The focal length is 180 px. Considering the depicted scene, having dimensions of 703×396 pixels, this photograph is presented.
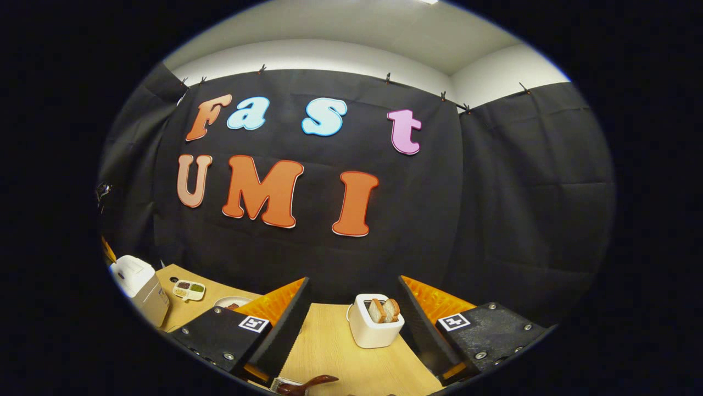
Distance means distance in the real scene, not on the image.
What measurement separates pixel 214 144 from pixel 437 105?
52.31 inches

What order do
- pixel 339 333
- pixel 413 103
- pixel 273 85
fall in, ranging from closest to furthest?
pixel 339 333
pixel 273 85
pixel 413 103

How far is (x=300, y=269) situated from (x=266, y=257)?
0.572 feet

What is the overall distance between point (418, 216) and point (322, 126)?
2.204ft

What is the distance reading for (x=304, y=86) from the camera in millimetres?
723

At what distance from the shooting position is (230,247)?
2.298 ft

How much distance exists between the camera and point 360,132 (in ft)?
2.564

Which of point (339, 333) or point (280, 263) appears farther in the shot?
point (280, 263)

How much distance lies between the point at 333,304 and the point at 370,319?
14.39 inches

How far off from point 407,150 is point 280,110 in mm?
669

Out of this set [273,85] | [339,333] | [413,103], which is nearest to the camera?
[339,333]

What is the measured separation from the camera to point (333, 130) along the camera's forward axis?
0.758 metres

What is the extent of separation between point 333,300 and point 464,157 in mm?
1207

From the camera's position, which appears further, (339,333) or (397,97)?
(397,97)

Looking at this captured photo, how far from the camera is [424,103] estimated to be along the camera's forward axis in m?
0.886

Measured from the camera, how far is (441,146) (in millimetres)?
891

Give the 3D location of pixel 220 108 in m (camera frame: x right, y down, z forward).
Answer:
(-0.724, -0.582, 0.632)

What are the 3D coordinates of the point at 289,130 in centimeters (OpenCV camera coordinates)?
(-29.1, -37.0, 71.8)

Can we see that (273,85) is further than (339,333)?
Yes

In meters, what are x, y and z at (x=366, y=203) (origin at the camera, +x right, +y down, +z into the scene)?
(0.057, 0.009, 0.771)

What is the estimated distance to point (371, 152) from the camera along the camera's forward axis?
79.2cm

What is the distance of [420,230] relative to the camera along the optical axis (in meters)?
0.838

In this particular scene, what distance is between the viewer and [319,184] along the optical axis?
744 millimetres
